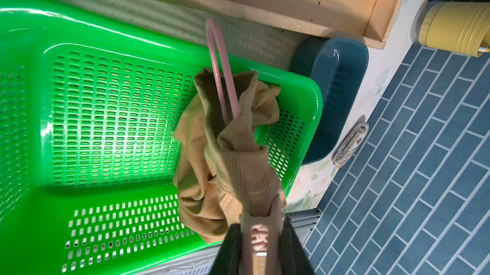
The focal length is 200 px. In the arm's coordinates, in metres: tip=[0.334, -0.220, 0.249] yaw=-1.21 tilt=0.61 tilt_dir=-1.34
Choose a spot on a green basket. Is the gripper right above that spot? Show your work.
Green basket: pixel (88, 88)
Spot straight below the gripper: (157, 74)
Gap right in the picture: about -0.071 m
Gap up in the picture: about -0.002 m
Picture right, in the arm's axes = (cos(yaw), sin(yaw)) = (cos(-1.21), sin(-1.21)) = (0.353, -0.936)
Picture up, in the arm's axes = (-sin(yaw), cos(yaw)) = (0.936, 0.353)
Move = gap right * picture right + gap up * picture up = -0.071 * (0.353, -0.936) + (-0.002) * (0.936, 0.353) = (-0.027, 0.066) m
Target = tip + move = (0.334, -0.220) + (-0.027, 0.066) = (0.307, -0.154) m
Length of the move = sqrt((-0.027)^2 + 0.066^2) = 0.071 m
Lined up (within 0.02 m)? 0.071 >= 0.02, so no
